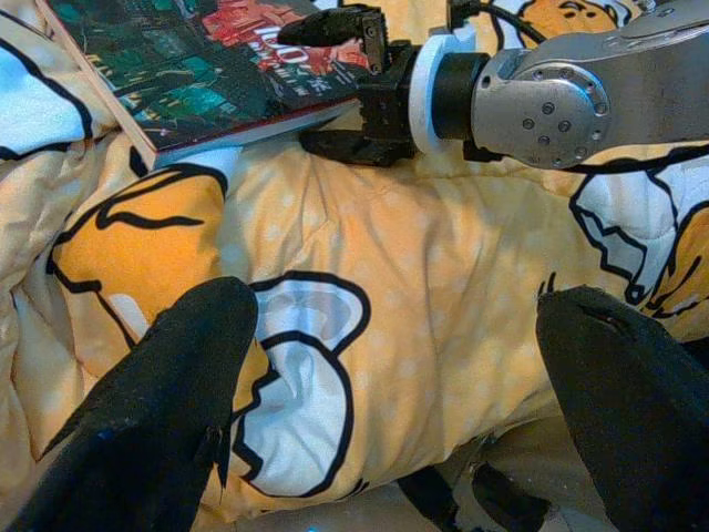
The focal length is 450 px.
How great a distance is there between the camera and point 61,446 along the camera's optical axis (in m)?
0.05

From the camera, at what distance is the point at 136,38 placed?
27.7 cm

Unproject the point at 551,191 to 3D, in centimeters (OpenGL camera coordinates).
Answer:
(14.6, 5.9, -34.2)

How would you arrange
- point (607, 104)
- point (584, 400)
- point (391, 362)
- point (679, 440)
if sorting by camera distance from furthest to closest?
point (391, 362) → point (607, 104) → point (584, 400) → point (679, 440)

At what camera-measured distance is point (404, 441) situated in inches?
10.66

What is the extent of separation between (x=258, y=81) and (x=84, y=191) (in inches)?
5.09

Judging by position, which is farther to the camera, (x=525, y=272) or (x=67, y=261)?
(x=525, y=272)

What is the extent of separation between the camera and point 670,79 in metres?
0.18

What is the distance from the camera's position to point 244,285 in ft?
0.33

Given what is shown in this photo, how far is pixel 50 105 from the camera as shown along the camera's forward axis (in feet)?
0.76

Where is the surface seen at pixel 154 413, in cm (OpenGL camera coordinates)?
(-2.7, -1.9, -5.9)

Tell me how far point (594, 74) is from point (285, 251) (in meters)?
0.18

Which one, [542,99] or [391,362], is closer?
[542,99]

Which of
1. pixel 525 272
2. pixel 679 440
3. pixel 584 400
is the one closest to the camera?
pixel 679 440

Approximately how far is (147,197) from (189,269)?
0.159 ft

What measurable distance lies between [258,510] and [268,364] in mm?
80

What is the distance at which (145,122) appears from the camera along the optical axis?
24.5cm

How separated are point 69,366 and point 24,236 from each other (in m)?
0.07

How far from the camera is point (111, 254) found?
21.2cm

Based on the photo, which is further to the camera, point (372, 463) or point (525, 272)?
point (525, 272)

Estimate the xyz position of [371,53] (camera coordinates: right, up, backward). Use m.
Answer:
(0.007, 0.118, -0.246)

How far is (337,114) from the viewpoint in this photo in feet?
1.06

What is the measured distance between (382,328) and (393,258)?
4.4 cm
